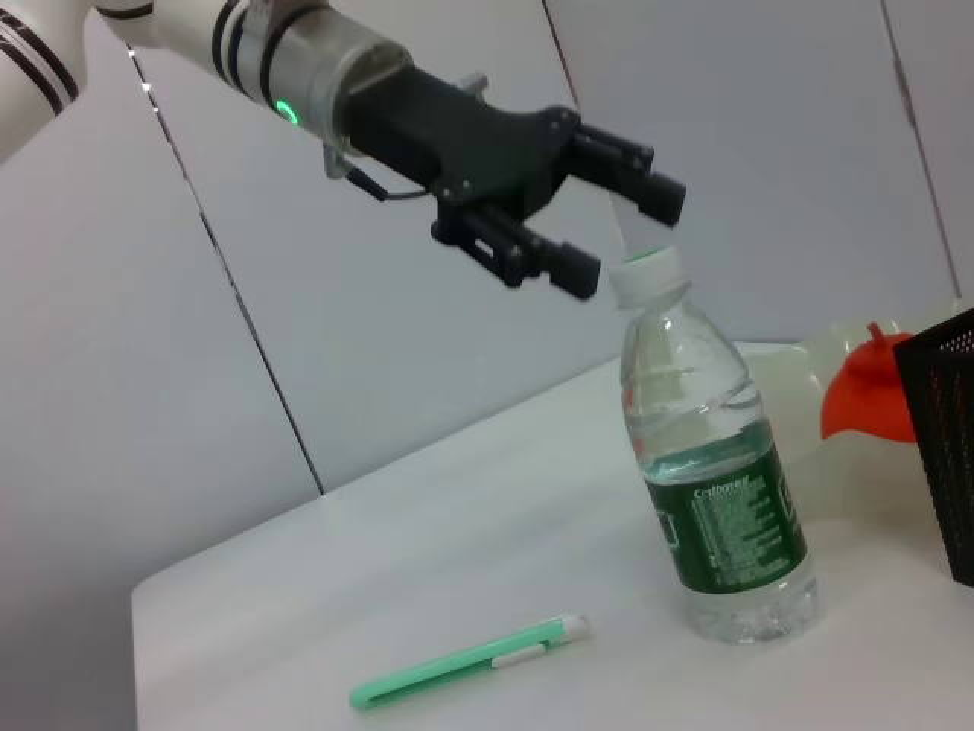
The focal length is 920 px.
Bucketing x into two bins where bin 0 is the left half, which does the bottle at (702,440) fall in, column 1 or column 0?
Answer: column 1
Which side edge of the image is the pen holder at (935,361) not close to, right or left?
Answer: left
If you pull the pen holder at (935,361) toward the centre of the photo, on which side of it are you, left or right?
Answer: left
